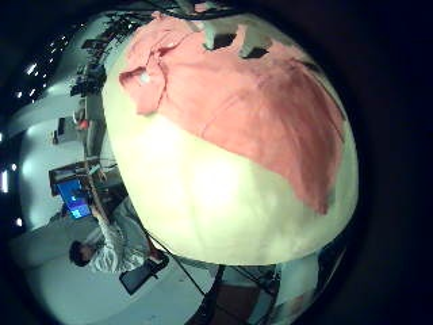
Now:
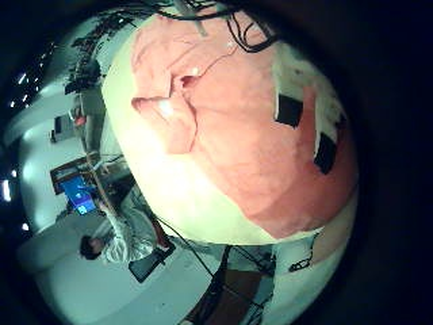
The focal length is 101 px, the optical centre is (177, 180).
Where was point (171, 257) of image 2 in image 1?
[164, 271]
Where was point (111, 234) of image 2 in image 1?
[102, 243]
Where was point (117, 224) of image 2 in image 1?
[108, 232]
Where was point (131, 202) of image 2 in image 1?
[125, 209]
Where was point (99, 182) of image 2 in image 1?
[94, 186]
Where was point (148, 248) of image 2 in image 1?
[139, 259]
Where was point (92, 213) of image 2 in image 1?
[86, 218]
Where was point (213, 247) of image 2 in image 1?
[208, 263]
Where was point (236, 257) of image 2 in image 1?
[231, 275]
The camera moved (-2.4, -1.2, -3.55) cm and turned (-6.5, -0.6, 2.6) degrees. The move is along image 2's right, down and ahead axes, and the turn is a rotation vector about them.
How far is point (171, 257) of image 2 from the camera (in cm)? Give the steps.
In image 1: (164, 271)
Lens distortion: too large to triangulate
Depth ≈ 163.0 cm
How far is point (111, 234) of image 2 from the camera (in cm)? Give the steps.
In image 1: (102, 243)
Lens distortion: too large to triangulate
Depth ≈ 97.6 cm
